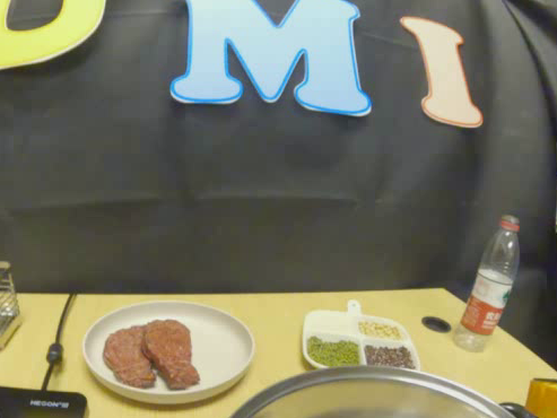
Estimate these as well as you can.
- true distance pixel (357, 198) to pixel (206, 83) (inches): 14
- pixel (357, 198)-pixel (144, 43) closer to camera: pixel (144, 43)
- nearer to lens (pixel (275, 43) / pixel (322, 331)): pixel (322, 331)
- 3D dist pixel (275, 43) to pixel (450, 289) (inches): 28
